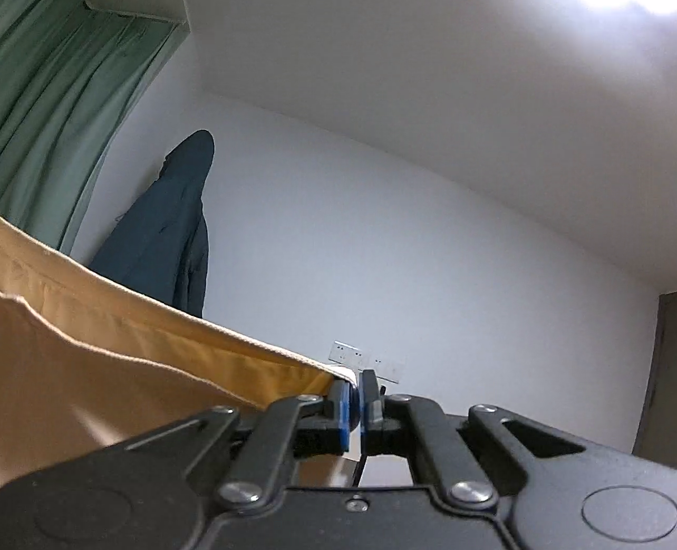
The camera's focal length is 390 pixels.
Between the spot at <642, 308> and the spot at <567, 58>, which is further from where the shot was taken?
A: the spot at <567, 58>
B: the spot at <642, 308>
B
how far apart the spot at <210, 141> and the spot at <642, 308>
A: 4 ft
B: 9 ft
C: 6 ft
B
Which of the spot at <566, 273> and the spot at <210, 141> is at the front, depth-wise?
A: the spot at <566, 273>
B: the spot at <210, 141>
B
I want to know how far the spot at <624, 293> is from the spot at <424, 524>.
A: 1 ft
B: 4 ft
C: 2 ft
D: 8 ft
D
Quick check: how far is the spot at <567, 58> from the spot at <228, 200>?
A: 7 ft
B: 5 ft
B
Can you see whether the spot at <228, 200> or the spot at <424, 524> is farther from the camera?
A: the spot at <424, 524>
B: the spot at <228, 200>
B
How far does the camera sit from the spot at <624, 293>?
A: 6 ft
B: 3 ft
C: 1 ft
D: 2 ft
A
